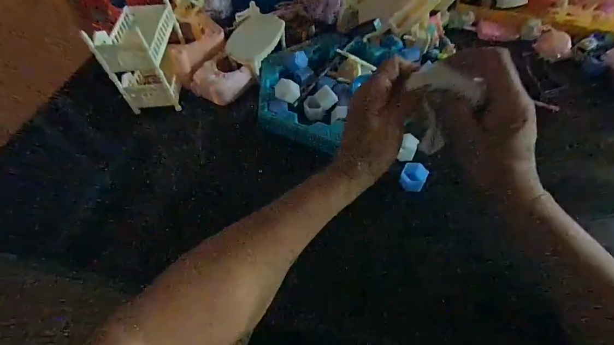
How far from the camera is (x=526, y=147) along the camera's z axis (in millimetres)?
243

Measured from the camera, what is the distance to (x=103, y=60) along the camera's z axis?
351 mm

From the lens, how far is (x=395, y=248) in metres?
0.322

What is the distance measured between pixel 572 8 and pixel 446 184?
48.4 centimetres

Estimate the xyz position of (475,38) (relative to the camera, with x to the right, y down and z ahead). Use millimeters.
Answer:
(283, -225, 512)

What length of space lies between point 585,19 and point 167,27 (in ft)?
2.053

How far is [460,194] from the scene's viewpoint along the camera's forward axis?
292 millimetres

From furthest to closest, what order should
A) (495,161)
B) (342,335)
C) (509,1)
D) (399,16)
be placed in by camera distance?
(509,1) → (399,16) → (342,335) → (495,161)

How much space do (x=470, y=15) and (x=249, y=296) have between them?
1.741 ft

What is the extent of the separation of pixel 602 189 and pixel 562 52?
21.2cm

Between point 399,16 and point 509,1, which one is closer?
point 399,16

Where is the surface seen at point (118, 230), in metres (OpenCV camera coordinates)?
(-0.235, 0.072, 0.382)

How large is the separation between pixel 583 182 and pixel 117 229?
67.6 cm

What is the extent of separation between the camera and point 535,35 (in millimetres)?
476

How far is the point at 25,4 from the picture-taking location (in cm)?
27.7

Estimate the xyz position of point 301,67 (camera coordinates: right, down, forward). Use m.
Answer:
(-0.008, -0.145, 0.420)

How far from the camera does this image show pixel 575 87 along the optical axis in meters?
0.452

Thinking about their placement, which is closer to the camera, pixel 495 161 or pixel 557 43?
pixel 495 161

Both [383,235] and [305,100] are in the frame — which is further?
[305,100]

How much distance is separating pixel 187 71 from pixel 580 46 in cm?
55.7

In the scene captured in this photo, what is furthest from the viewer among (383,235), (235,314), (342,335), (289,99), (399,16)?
(399,16)

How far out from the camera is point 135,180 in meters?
0.403

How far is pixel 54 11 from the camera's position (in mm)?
301
